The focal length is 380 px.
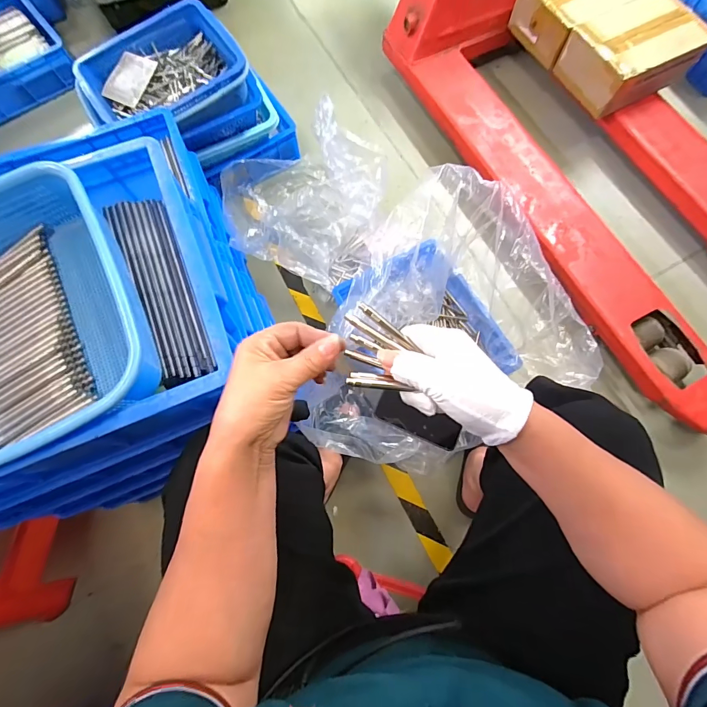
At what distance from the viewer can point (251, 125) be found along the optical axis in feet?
2.912

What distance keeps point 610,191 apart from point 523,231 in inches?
23.16

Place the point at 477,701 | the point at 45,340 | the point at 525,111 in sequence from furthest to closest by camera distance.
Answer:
1. the point at 525,111
2. the point at 45,340
3. the point at 477,701

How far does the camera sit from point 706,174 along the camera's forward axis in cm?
85.6

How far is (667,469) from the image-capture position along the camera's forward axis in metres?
0.847

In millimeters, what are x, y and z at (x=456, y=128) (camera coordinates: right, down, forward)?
(271, -585, 961)

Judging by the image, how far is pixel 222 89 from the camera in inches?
31.55

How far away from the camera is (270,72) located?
114.1cm

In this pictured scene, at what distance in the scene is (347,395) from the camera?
79.9 cm

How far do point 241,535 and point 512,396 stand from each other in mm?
238

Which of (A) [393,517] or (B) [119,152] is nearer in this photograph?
(B) [119,152]

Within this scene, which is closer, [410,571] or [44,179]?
[44,179]

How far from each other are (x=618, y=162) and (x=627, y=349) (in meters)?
0.575

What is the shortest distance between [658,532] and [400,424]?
45.6cm

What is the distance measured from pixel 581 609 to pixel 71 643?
35.60 inches

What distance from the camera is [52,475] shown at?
434 millimetres

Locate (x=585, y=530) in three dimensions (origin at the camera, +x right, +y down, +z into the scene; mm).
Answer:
(190, 144, 303)

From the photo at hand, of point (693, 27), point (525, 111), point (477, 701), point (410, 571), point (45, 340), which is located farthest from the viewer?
point (525, 111)

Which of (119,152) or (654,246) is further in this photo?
(654,246)

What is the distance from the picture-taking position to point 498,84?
1.125 meters

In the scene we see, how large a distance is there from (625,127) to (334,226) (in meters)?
0.790

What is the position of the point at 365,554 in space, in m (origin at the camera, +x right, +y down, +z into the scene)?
(0.026, 0.393, 0.751)

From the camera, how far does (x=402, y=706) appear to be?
24.0 centimetres
